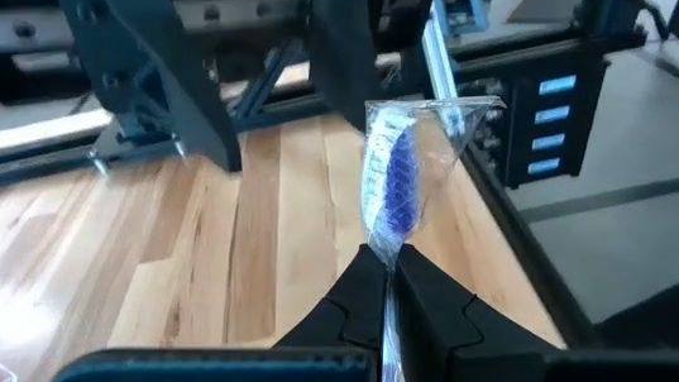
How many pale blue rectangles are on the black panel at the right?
There are three pale blue rectangles on it.
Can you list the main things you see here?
Plastic-wrapped item, black gripper fingers, wooden surface, dark metal frame, grey floor
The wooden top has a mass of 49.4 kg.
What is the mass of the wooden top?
The wooden top has a mass of 49.4 kg.
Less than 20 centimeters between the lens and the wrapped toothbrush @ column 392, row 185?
yes
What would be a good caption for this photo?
A gripper holds a blue and white item in clear plastic above a wooden surface.
